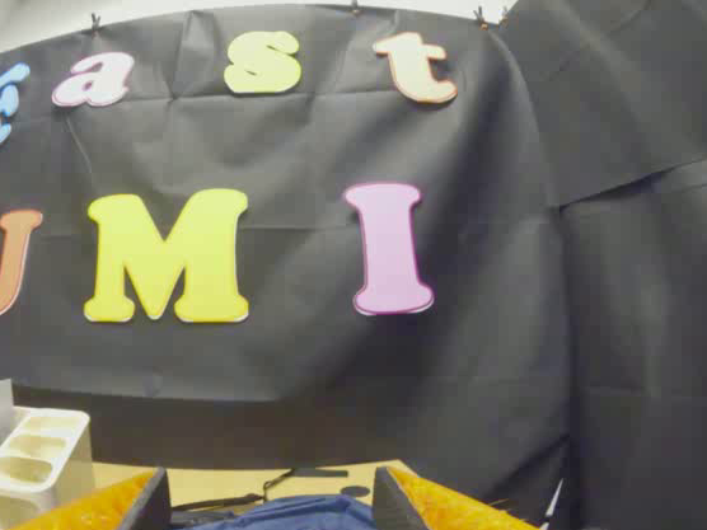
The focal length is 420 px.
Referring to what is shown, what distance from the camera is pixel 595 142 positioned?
75.6 cm

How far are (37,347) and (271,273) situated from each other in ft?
1.770

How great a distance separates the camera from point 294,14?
3.431 feet

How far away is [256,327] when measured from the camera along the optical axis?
0.777m

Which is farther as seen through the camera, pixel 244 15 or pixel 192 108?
pixel 244 15

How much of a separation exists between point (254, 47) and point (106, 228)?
2.221ft

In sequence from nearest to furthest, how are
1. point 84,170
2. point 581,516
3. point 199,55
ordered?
point 581,516 → point 84,170 → point 199,55

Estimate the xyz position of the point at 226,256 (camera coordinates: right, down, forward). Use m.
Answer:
(-0.250, -0.025, 0.810)

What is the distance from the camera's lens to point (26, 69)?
2.773 feet

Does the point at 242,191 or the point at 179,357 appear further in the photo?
the point at 242,191

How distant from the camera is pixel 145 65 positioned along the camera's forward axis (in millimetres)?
914

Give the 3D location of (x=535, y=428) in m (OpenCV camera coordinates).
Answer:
(0.429, 0.386, 0.806)

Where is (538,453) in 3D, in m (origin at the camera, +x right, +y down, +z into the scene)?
(0.446, 0.450, 0.793)

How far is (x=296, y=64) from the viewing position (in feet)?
3.219

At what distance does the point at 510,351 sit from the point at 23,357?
3.465 ft

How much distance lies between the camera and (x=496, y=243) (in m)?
0.891

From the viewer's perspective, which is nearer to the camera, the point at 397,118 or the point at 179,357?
the point at 179,357

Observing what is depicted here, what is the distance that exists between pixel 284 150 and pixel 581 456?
3.284ft

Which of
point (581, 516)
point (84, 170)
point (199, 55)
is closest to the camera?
point (581, 516)

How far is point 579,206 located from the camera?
795mm

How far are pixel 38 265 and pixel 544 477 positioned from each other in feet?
4.224

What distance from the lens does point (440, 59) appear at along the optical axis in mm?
1021

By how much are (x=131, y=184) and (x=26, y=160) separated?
335 mm
